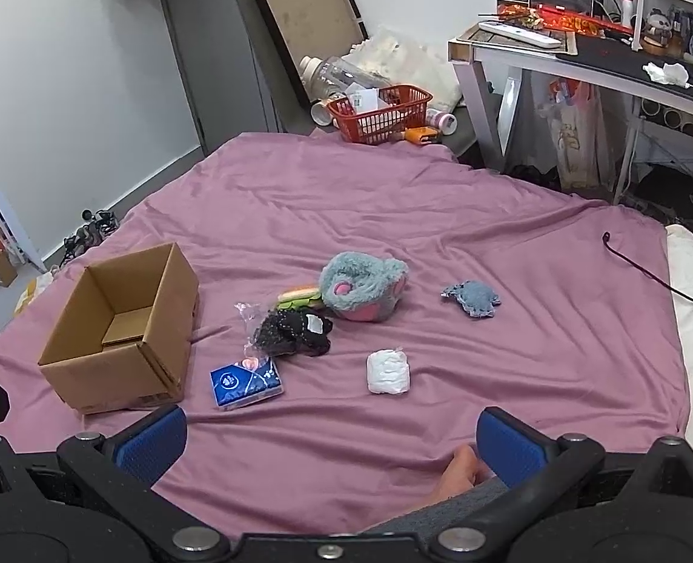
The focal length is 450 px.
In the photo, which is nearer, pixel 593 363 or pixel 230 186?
pixel 593 363

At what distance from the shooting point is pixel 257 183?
816mm

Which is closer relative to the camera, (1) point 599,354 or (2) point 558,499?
(2) point 558,499

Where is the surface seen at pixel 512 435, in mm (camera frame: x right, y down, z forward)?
(42, 38, 103)

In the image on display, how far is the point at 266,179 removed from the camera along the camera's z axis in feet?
2.695

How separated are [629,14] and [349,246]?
798 millimetres

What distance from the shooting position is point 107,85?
1.461 metres

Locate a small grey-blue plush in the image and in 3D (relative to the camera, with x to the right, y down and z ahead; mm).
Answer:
(472,298), at (144, 19, 506)

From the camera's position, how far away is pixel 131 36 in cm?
145.8

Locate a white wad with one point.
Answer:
(389,371)

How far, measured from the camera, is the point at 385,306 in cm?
51.1

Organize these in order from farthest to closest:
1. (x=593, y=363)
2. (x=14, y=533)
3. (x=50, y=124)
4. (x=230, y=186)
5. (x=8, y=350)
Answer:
(x=50, y=124)
(x=230, y=186)
(x=8, y=350)
(x=593, y=363)
(x=14, y=533)

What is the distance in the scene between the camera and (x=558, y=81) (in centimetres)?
90.2

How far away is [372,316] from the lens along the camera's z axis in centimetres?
51.5

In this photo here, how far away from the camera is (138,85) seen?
1.580m

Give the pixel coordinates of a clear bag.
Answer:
[291,332]

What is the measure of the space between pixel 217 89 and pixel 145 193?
0.538 m

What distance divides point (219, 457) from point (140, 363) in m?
0.126

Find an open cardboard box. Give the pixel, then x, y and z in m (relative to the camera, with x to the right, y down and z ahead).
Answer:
[124, 325], at (-0.316, 0.060, 0.588)

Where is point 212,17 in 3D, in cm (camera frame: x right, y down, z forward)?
(-49.5, -100.8, 145.3)

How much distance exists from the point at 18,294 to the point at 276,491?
63.11 inches

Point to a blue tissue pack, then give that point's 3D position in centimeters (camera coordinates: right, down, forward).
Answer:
[247,381], at (-10.4, 10.5, 45.9)
